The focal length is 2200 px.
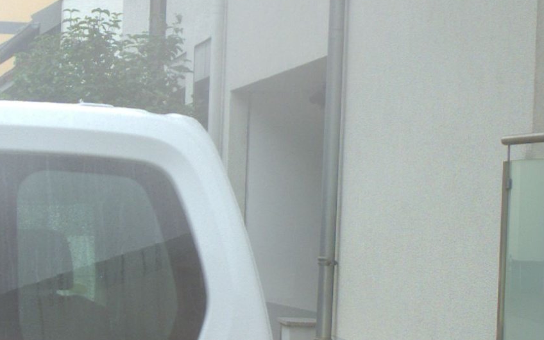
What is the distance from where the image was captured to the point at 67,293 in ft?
16.4

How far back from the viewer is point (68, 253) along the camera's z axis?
5.02 m

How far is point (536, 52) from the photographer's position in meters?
9.79

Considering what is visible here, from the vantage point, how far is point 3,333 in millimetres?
4935

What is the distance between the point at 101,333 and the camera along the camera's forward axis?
5036 millimetres

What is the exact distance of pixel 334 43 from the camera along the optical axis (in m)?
15.2

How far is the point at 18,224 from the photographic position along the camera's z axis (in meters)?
5.02
